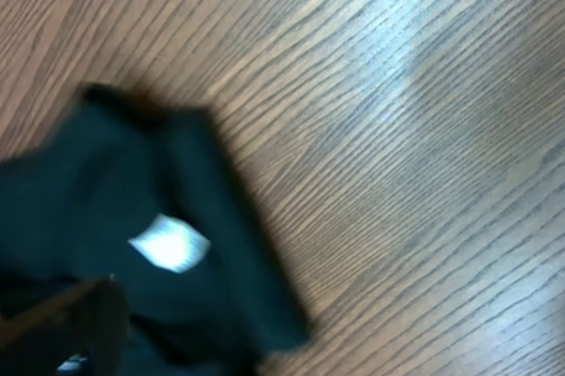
Operator: Along the gripper's forward direction, how far do the fingertips have left to the dark fabric at (129, 164)? Answer in mm.
Robot: The approach depth from the fingertips to the dark fabric at (129, 164) is about 214 mm.
Operator: Where does the dark fabric at (129, 164) sit, left or right, with respect to the gripper?
Robot: From the hand's current position, the dark fabric at (129, 164) is to the left.
